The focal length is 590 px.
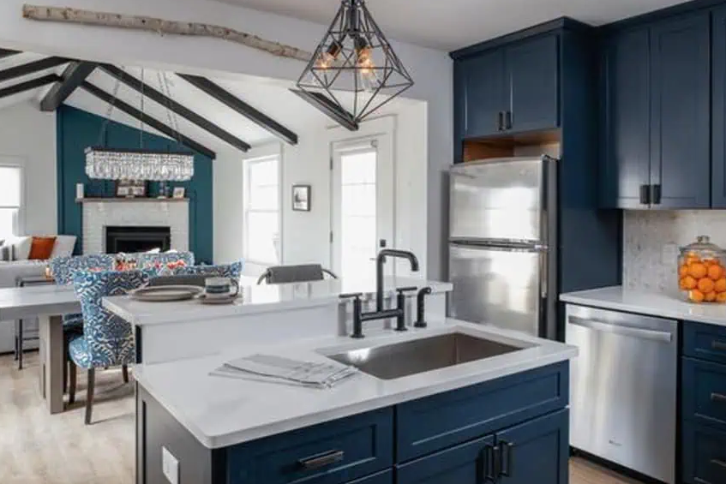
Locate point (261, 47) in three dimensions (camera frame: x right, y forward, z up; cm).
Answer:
(-55, 321, 106)

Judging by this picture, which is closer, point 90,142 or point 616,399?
point 616,399

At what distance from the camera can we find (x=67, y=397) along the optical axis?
4.39 meters

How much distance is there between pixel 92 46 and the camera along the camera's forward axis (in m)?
2.76

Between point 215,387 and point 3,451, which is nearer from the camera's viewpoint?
point 215,387

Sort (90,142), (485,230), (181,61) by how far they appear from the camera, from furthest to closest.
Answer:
(90,142), (485,230), (181,61)

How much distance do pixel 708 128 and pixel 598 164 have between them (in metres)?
0.65

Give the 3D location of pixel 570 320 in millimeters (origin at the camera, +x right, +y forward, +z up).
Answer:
(1171, 3332, -445)

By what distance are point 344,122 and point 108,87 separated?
375cm

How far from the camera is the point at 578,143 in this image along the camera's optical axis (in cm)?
345

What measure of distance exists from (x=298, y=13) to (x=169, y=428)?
243 cm

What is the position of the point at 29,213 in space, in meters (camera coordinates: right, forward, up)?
(-4.80, 8.50, 0.41)

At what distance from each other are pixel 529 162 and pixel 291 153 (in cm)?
410

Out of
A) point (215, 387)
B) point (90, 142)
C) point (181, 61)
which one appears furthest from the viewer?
point (90, 142)

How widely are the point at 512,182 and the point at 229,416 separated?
8.01 ft

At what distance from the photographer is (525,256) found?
11.1 feet

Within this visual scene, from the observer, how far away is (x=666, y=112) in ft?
10.4

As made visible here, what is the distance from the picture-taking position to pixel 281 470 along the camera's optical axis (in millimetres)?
1398

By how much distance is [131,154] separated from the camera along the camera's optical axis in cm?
571

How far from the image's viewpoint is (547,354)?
1.99 m

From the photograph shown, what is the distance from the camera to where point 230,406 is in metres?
1.48

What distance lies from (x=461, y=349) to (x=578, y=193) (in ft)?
5.06
